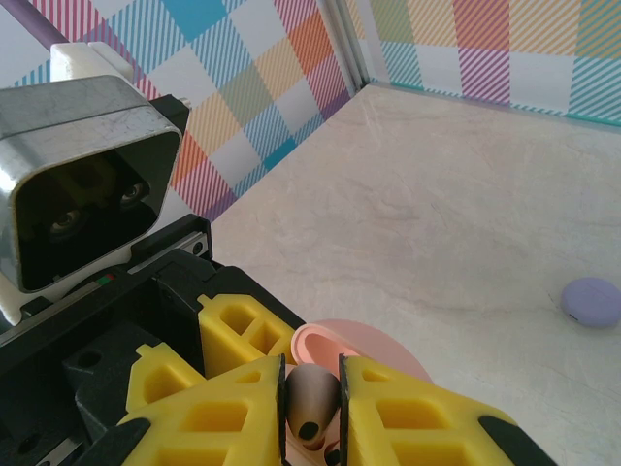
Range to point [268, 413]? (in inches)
approximately 2.5 inches

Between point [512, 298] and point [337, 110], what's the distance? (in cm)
approximately 59.7 centimetres

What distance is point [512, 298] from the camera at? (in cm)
approximately 41.1 centimetres

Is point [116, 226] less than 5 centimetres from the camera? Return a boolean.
false

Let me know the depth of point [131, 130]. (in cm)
approximately 8.2 centimetres

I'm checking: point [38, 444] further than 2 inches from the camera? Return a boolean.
true

